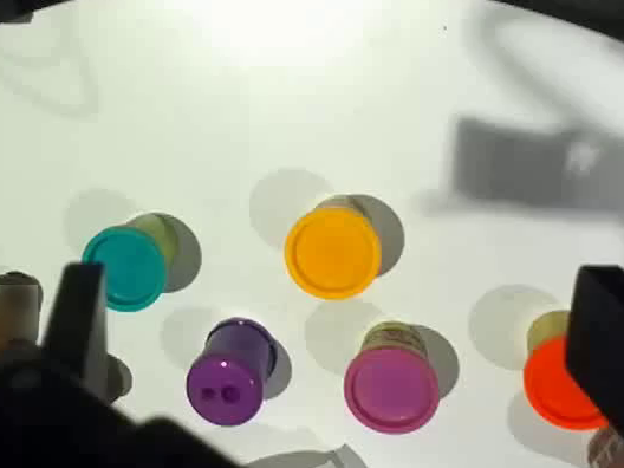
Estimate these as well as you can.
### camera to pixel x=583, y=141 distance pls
It's about 49.2cm away.

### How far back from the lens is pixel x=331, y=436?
Roughly 56.7cm.

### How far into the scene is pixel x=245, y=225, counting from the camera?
It's about 53.2cm away.

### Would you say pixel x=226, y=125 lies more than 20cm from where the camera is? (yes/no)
yes

